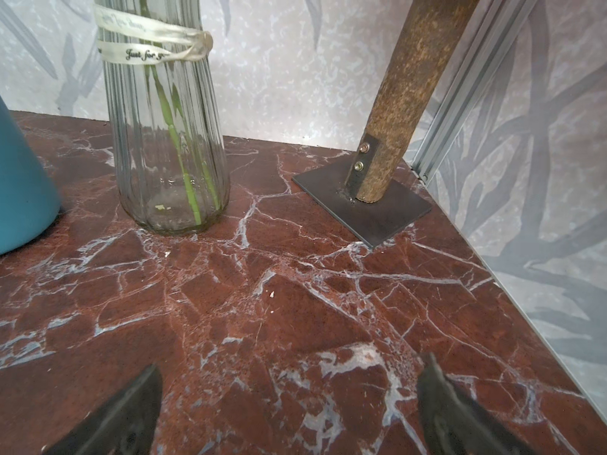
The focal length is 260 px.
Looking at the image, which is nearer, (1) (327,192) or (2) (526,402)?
(2) (526,402)

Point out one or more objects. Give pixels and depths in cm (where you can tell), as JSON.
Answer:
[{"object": "glass vase", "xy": [169, 157]}, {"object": "ribbon", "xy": [153, 53], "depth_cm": 15.5}]

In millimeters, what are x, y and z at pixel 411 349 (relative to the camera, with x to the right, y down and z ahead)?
(89, 94, 217)

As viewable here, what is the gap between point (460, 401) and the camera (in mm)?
75

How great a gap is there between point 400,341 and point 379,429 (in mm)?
67

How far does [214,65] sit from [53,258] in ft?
1.018

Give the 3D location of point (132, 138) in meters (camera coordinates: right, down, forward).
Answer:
(-0.132, -0.064, 0.189)

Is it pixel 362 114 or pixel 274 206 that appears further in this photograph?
pixel 362 114

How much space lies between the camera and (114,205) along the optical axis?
0.257 metres

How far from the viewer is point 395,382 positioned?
0.195m

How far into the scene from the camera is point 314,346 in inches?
7.87

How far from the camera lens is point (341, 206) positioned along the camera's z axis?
0.332 m

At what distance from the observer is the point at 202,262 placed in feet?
0.759

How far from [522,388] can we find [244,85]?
458 mm

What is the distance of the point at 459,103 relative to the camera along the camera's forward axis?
423mm

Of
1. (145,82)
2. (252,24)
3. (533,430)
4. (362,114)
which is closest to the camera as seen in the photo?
(145,82)

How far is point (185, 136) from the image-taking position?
0.194 meters

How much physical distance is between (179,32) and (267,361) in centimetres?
21.5
